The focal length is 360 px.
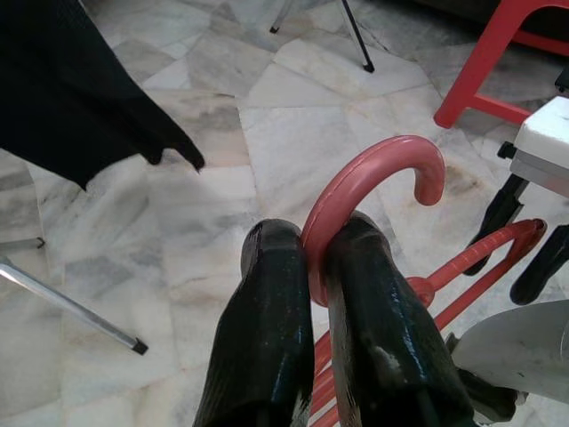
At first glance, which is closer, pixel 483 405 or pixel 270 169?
pixel 483 405

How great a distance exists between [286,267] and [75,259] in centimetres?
103.8

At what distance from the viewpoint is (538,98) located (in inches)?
43.76

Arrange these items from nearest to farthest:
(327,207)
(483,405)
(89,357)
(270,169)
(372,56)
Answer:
(327,207) → (483,405) → (89,357) → (270,169) → (372,56)

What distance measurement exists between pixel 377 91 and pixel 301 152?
34.1cm

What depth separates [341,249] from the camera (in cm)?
7.5

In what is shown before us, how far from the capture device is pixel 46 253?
94.6cm

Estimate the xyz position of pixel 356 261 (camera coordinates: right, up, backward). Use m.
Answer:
(0.013, -0.010, -0.070)

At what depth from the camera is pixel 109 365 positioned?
806 mm

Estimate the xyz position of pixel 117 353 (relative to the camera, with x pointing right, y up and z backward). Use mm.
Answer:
(-396, -332, -817)

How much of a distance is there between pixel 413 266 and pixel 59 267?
2.981ft

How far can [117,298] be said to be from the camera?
2.878ft

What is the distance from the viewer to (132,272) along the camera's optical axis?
905mm

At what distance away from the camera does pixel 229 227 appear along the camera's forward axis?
3.099 ft

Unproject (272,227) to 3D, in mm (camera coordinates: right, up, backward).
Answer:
(-4, -4, -82)

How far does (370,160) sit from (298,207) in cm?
87.8

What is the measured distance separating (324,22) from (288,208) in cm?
78.8

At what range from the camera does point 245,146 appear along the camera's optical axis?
3.498ft

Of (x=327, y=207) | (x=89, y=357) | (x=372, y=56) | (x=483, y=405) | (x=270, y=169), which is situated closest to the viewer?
(x=327, y=207)

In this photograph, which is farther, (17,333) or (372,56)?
(372,56)

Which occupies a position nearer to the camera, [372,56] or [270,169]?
[270,169]

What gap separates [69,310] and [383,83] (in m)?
1.072

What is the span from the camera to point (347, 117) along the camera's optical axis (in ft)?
3.601
